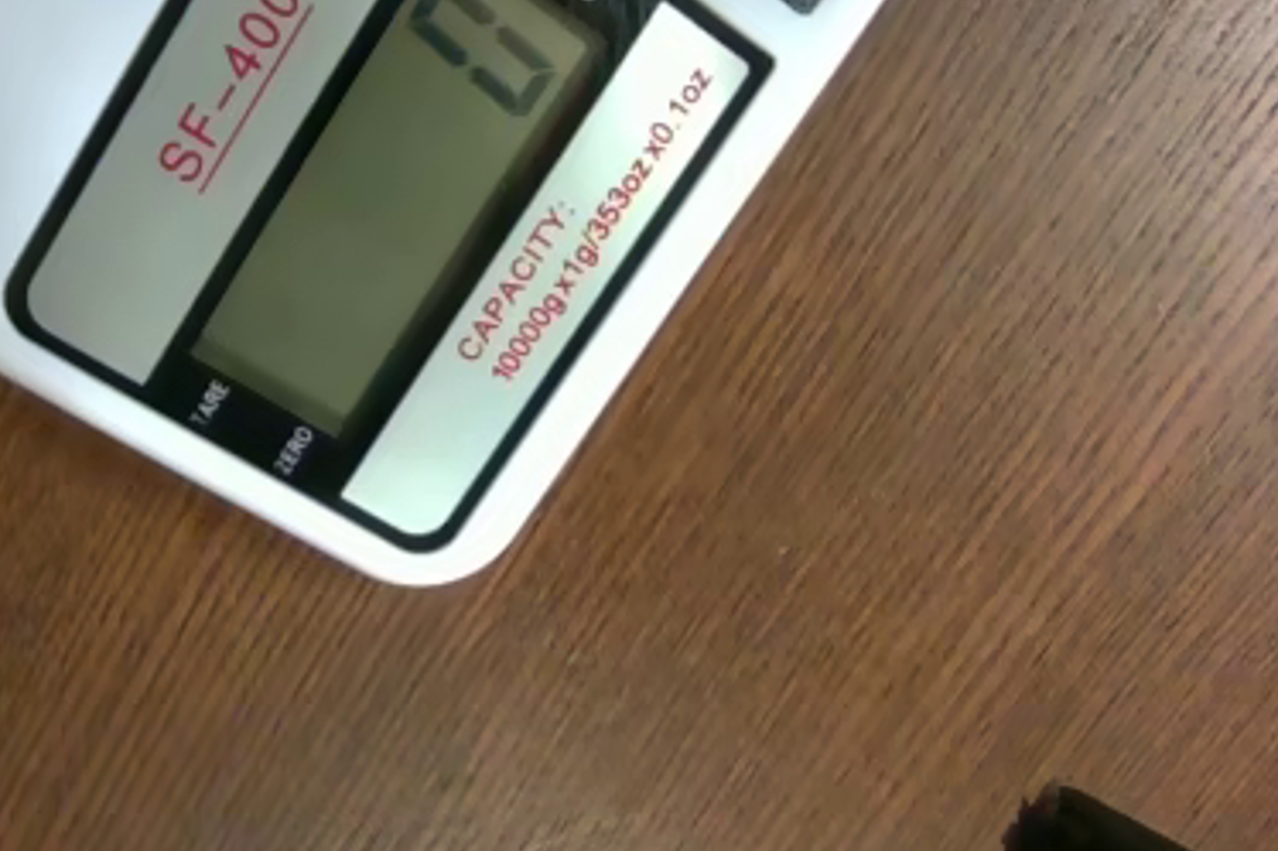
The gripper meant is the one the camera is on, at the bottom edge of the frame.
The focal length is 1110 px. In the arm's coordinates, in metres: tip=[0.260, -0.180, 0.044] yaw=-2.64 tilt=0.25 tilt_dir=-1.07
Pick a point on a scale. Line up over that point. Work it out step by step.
Scale: pixel (275, 121)
Going straight down, the gripper lands at: (503, 616)
Gap right in the image ≈ -0.024 m
Gap up in the image ≈ 0.062 m
Image right, in the arm's axes = (cos(yaw), sin(yaw)) = (cos(-2.64), sin(-2.64)) = (-0.877, -0.481)
Image up, in the arm's axes = (-sin(yaw), cos(yaw)) = (0.481, -0.877)
Move = gap right × image right + gap up × image up = -0.024 × (-0.877, -0.481) + 0.062 × (0.481, -0.877) = (0.051, -0.043) m
Target = tip + move = (0.260, -0.180) + (0.051, -0.043) = (0.311, -0.223) m
Length of the move = √(0.051² + (-0.043)²) = 0.067 m
Lined up before the move (within 0.02 m)? 0.067 ≥ 0.02, so no
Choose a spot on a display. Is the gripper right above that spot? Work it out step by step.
Display: pixel (473, 80)
Going straight down, the gripper lands at: (503, 616)
Gap right in the image ≈ -0.003 m
Gap up in the image ≈ 0.067 m
Image right, in the arm's axes = (cos(yaw), sin(yaw)) = (cos(-2.64), sin(-2.64)) = (-0.877, -0.481)
Image up, in the arm's axes = (-sin(yaw), cos(yaw)) = (0.481, -0.877)
Move = gap right × image right + gap up × image up = -0.003 × (-0.877, -0.481) + 0.067 × (0.481, -0.877) = (0.035, -0.057) m
Target = tip + move = (0.260, -0.180) + (0.035, -0.057) = (0.295, -0.237) m
Length of the move = √(0.035² + (-0.057)²) = 0.067 m
Lined up (within 0.02 m)? 0.067 ≥ 0.02, so no
